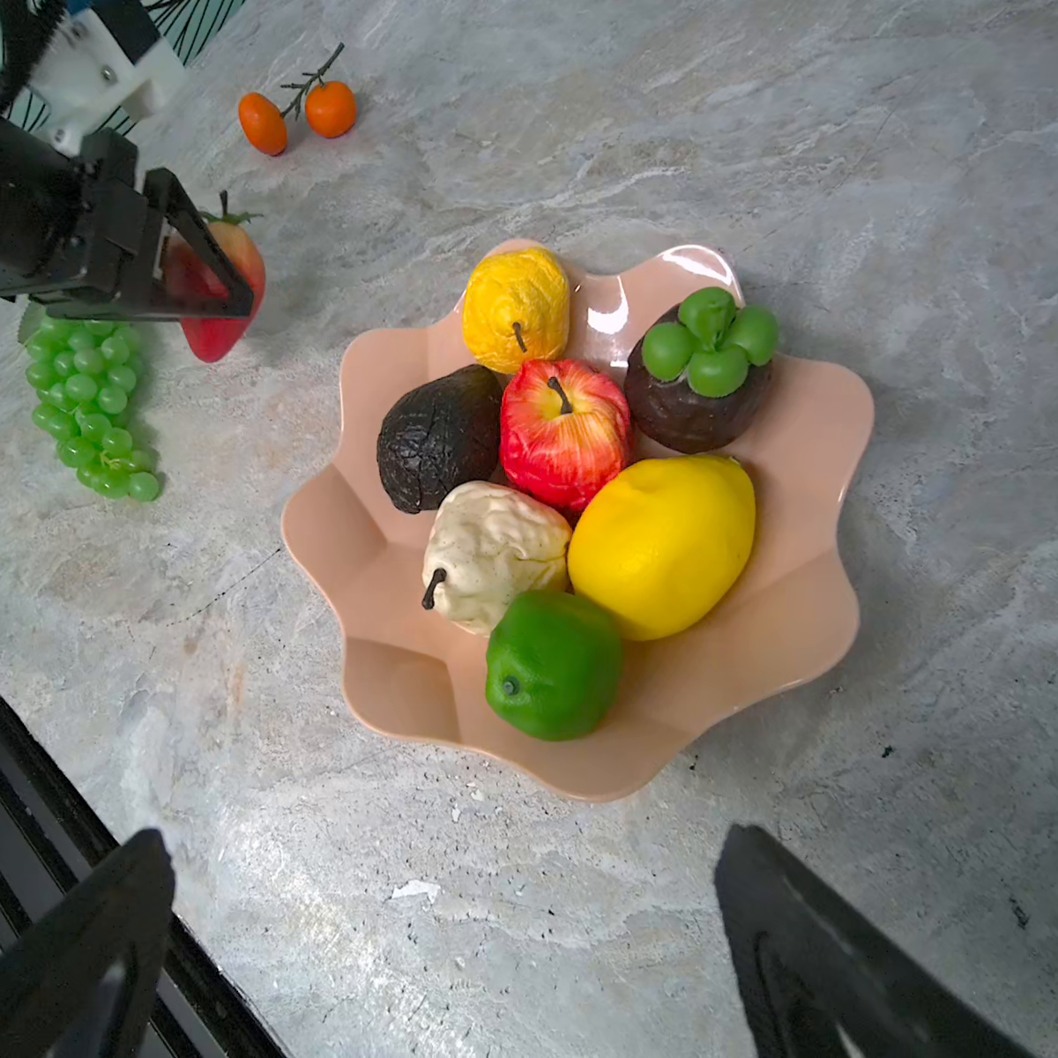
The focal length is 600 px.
Input: Is the part of the fruit bowl located at column 797, row 512 lost if only the left half of the frame is kept?
Output: yes
Input: A puck slides from the fruit bowl located at column 797, row 512 horizontally toward the left border of the image. Will it go over the image's central vertical line?
Output: yes
